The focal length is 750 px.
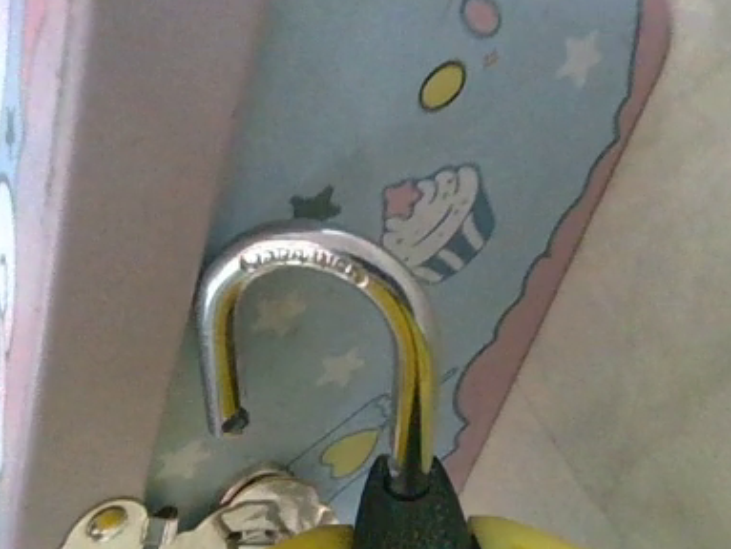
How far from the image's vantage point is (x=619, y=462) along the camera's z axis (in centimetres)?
10.5

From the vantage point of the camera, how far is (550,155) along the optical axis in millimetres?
93

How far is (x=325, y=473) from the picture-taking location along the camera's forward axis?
0.108 meters

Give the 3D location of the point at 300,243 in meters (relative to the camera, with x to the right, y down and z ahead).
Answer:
(-0.006, -0.003, 0.074)

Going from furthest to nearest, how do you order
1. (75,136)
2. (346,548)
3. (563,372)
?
(563,372) → (346,548) → (75,136)

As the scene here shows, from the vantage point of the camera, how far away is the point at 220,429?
8.8cm

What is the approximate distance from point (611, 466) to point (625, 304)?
2.4 cm

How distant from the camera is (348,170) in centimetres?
7.8

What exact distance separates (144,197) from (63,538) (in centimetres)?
4.5

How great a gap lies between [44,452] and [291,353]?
0.093 ft

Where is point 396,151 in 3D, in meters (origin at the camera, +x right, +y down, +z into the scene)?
(0.003, -0.013, 0.080)

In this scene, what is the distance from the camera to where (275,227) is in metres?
0.076

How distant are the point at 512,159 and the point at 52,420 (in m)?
0.058

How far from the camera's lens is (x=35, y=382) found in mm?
73

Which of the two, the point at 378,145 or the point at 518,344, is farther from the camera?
the point at 518,344

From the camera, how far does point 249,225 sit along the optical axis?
0.077 metres

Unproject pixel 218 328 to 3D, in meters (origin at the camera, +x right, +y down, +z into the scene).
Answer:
(-0.015, 0.006, 0.079)

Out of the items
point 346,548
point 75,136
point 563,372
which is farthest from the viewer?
point 563,372

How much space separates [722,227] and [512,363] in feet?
0.126

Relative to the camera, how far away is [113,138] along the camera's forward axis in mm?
64

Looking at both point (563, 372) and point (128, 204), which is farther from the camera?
point (563, 372)

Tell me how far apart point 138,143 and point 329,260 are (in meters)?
0.021

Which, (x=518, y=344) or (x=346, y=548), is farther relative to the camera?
(x=518, y=344)
